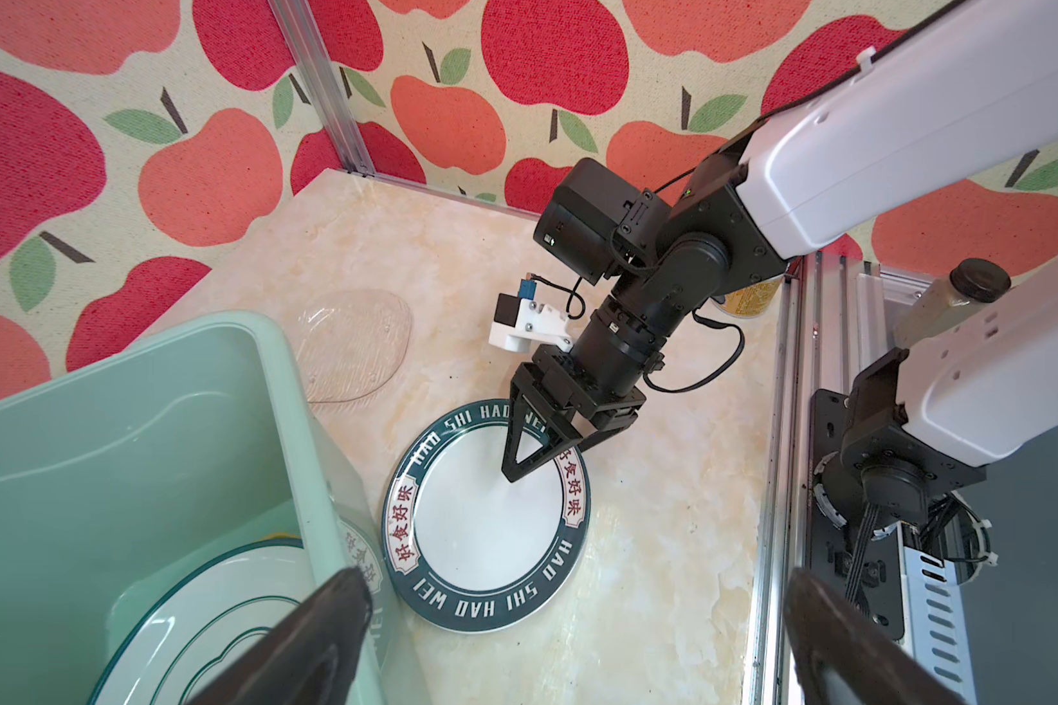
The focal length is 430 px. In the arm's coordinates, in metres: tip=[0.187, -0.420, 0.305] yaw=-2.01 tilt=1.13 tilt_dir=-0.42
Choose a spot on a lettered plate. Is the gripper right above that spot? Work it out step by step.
Lettered plate: at (482, 538)
Where the gripper would land: (584, 669)
Offset right in the picture ≈ -0.087 m
Offset up in the picture ≈ 0.088 m
Picture right, in the arm's axes = (cos(yaw), sin(yaw)) = (cos(-2.01), sin(-2.01)) = (-0.425, -0.905)
Picture up, in the arm's axes = (-sin(yaw), cos(yaw)) = (0.905, -0.425)
Move = offset right × picture right + offset up × picture up = -0.087 × (-0.425, -0.905) + 0.088 × (0.905, -0.425) = (0.117, 0.041) m
Goal = tip + move = (0.187, -0.420) + (0.117, 0.041) = (0.304, -0.379) m
Distance to move = √(0.117² + 0.041²) = 0.124 m
Lined up (within 0.02 m)? 0.124 ≥ 0.02, so no
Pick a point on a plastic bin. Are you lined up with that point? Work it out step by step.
Plastic bin: at (169, 455)
Where the gripper would land: (584, 669)
Offset right in the picture ≈ -0.289 m
Offset up in the picture ≈ 0.114 m
Picture right, in the arm's axes = (cos(yaw), sin(yaw)) = (cos(-2.01), sin(-2.01)) = (-0.425, -0.905)
Picture up, in the arm's axes = (-sin(yaw), cos(yaw)) = (0.905, -0.425)
Move = offset right × picture right + offset up × picture up = -0.289 × (-0.425, -0.905) + 0.114 × (0.905, -0.425) = (0.226, 0.213) m
Goal = tip + move = (0.187, -0.420) + (0.226, 0.213) = (0.413, -0.207) m
Distance to move = √(0.226² + 0.213²) = 0.311 m
Lined up (within 0.02 m)? 0.311 ≥ 0.02, so no
